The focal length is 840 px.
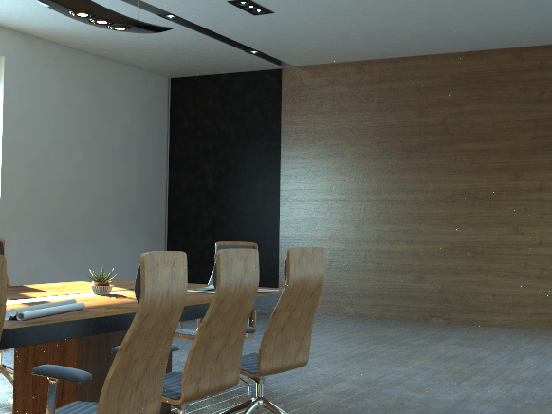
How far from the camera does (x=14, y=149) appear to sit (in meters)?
10.6

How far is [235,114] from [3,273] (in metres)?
10.6

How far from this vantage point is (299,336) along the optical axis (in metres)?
5.07

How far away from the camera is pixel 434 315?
38.0ft

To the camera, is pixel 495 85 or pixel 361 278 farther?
pixel 361 278

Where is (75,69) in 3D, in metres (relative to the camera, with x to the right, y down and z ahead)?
(-2.82, -1.92, 11.69)

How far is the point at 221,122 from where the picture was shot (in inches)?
525

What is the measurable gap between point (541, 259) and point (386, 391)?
5273mm

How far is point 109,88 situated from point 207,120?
5.81 ft

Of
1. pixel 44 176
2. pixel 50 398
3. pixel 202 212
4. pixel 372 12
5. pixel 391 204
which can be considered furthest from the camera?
pixel 202 212

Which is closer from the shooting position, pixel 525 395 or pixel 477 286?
pixel 525 395

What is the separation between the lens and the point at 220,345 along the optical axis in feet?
13.8

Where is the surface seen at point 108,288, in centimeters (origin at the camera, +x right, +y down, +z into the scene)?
(-106, 51, 529)

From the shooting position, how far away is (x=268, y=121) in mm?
12955

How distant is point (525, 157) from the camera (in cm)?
1114

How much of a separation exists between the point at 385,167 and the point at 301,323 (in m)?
7.20

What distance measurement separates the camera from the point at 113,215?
12.5m

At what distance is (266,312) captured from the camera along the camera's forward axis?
12.6 m

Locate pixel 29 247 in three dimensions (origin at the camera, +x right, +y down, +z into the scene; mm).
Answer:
(-3213, 526, 10891)

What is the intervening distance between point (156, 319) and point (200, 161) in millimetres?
10215

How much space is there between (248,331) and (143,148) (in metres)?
8.81

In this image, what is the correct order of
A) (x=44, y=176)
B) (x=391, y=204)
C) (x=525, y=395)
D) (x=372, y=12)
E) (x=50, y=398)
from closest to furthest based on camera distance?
(x=50, y=398) < (x=525, y=395) < (x=372, y=12) < (x=44, y=176) < (x=391, y=204)
